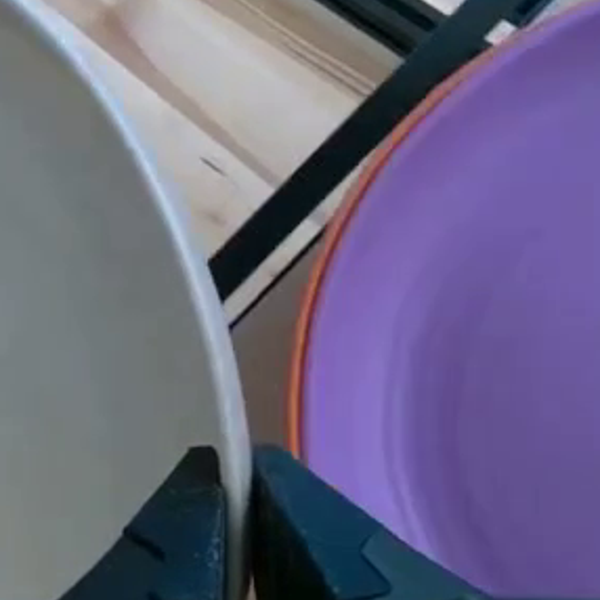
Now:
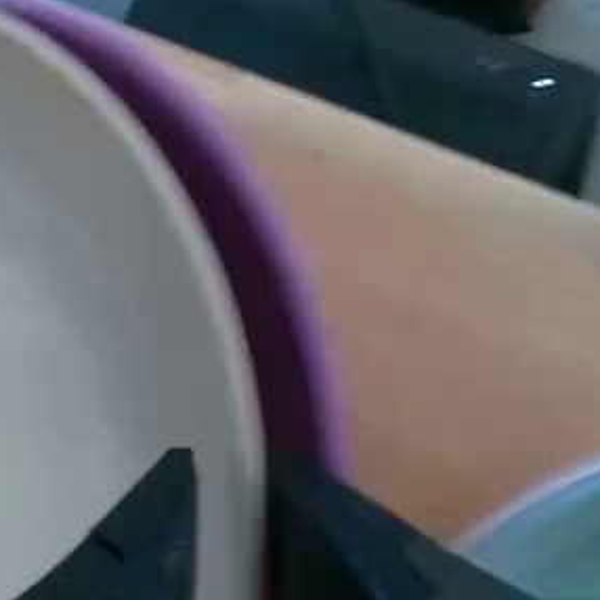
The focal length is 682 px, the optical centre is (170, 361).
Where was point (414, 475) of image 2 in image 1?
out of view
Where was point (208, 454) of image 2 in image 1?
moved
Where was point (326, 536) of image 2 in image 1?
on the gripper
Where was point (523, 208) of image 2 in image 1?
out of view
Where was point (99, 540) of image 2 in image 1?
on the gripper
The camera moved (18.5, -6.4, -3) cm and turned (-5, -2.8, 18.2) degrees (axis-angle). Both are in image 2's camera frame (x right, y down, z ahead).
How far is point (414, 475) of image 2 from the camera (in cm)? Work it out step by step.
Same point in image 1: out of view, so can't triangulate
Estimated depth ~ 14.6 cm
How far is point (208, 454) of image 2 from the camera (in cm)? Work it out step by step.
Same point in image 1: it moved, so can't triangulate
Estimated depth ~ 11.1 cm
